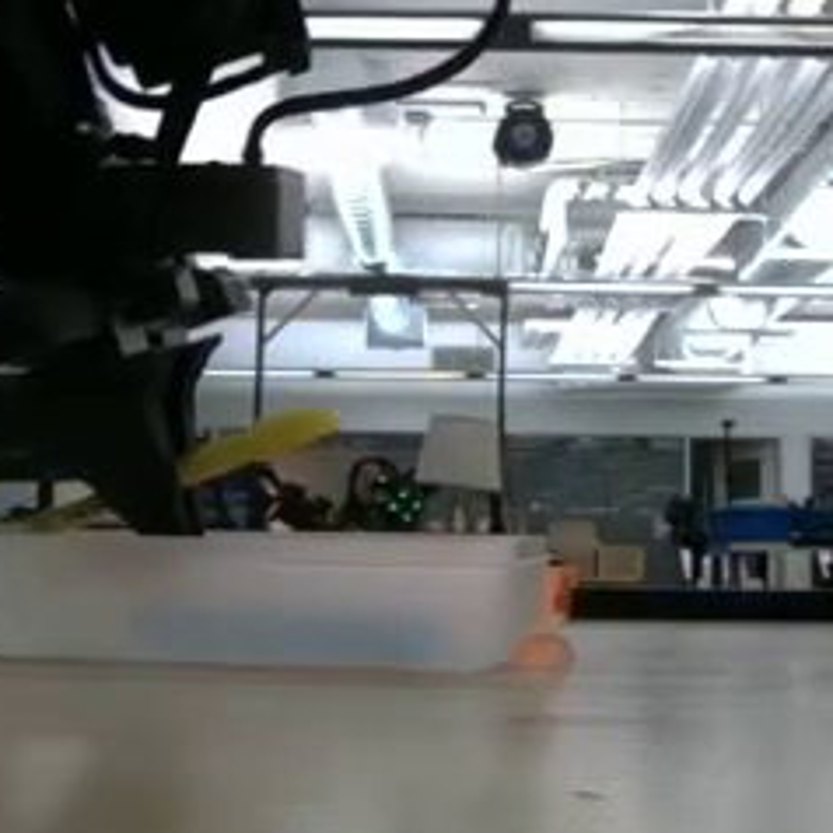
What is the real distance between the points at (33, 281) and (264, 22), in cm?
13.5
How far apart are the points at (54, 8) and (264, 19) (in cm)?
6.9
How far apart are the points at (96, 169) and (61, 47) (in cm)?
4.6
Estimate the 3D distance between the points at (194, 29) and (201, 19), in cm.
0.4
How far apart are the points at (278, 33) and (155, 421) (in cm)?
14.1
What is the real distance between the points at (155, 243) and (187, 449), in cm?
8.2
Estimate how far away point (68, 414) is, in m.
0.39
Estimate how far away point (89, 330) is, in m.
0.33
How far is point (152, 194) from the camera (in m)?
0.37
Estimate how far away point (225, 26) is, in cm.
38.4
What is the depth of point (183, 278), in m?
0.45
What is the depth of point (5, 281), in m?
0.31
